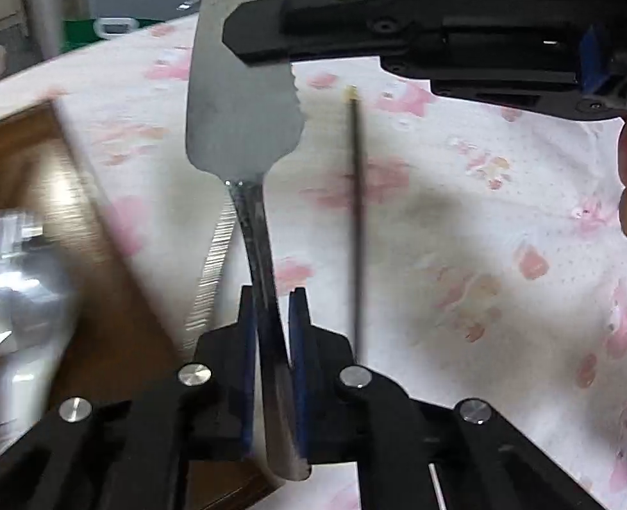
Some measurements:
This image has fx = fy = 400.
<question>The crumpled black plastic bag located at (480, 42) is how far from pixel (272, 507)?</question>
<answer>I can't see the crumpled black plastic bag here.</answer>
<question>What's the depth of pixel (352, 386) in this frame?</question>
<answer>~8.1cm</answer>
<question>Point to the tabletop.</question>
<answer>(468, 185)</answer>
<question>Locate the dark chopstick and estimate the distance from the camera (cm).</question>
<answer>(359, 224), 23.8cm</answer>
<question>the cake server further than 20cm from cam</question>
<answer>no</answer>
